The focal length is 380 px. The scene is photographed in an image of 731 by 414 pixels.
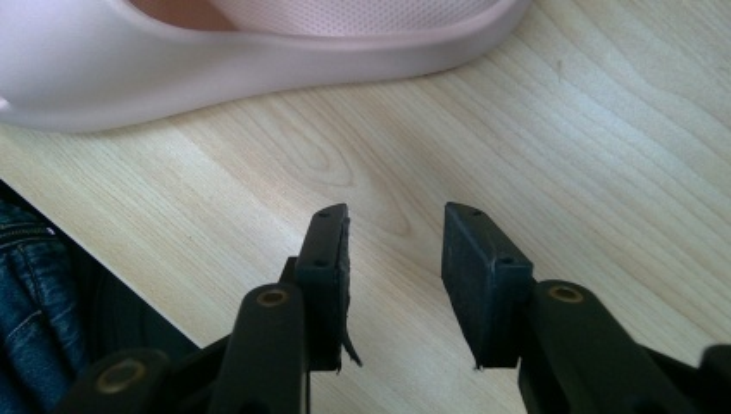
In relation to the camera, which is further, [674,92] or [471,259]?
[674,92]

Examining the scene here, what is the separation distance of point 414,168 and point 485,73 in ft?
0.176

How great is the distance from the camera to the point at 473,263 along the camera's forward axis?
0.081 metres

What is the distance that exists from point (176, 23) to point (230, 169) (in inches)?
2.99

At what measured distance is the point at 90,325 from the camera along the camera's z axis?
0.263m

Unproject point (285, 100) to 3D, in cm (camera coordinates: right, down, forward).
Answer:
(-3.7, -5.0, 17.6)

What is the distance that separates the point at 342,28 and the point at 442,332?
146 millimetres

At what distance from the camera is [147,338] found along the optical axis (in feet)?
0.863

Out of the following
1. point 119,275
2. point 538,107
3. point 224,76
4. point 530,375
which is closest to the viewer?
point 530,375

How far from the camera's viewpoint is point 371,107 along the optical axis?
17.5 centimetres

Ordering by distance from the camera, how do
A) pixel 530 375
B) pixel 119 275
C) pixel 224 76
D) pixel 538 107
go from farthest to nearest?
pixel 119 275, pixel 538 107, pixel 224 76, pixel 530 375

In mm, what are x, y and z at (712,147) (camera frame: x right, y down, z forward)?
(157, -27, 168)

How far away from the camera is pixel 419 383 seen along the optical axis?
189 millimetres

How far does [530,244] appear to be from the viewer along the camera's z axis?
17.8cm

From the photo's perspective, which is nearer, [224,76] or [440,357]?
[224,76]

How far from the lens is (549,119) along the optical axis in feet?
0.563

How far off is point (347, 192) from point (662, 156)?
0.146m

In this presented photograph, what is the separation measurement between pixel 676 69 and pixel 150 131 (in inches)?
9.66

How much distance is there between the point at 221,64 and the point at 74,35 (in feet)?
0.145

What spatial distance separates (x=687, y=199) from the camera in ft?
0.563

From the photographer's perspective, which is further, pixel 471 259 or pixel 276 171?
pixel 276 171

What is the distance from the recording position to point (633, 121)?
0.170m

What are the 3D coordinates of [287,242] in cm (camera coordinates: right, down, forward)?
(-3.8, 1.8, 18.4)
